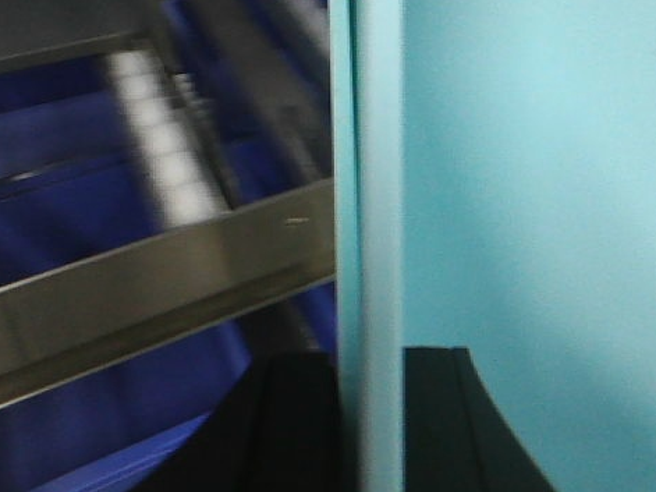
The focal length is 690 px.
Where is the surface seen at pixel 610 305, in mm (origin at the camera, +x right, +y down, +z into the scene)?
(77, 16, 187)

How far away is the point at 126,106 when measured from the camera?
58.2 cm

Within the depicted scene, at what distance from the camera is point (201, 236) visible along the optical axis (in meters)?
0.417

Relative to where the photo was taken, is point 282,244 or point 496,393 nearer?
point 496,393

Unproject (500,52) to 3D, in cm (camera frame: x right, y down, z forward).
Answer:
(4.5, -5.1, 17.6)

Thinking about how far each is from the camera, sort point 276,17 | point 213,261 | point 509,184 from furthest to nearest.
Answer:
point 276,17, point 213,261, point 509,184

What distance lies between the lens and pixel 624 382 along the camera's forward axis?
0.620 feet

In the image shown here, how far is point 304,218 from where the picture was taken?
438 mm

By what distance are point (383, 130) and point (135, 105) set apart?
532 mm

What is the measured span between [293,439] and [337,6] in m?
0.061

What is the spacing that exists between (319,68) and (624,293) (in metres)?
0.384

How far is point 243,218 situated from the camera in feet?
1.378

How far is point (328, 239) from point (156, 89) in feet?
0.841

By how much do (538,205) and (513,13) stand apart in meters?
0.051

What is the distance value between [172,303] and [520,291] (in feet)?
0.926

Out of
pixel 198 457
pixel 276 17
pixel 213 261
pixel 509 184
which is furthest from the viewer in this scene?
pixel 276 17

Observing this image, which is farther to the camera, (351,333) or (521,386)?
(521,386)

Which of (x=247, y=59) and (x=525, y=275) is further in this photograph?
(x=247, y=59)

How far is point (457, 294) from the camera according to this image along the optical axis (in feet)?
0.612

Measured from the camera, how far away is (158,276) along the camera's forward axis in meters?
0.413

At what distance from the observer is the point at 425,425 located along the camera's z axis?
86 mm

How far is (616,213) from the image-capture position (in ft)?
0.599

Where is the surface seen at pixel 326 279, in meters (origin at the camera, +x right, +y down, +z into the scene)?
(-0.001, 0.023, 0.468)
